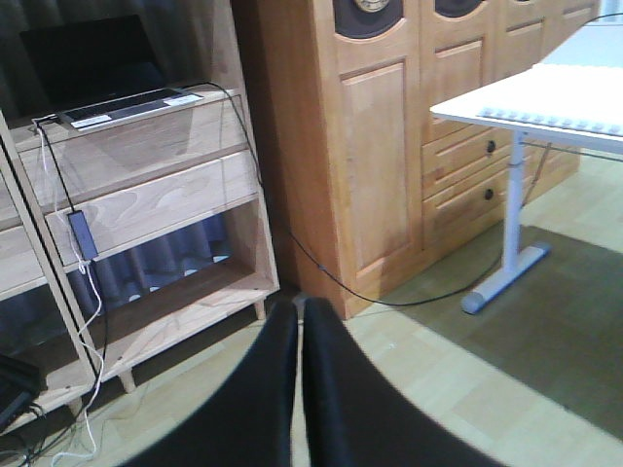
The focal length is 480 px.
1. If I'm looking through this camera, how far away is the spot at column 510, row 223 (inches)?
Approx. 61.9in.
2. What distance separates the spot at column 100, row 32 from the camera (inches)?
Approx. 50.5in.
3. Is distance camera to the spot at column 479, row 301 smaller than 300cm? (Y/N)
Y.
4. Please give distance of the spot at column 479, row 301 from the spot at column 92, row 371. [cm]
Approx. 116.2cm.
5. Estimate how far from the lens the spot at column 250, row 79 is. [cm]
Approx. 146.8cm.
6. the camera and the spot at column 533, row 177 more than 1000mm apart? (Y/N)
Y.
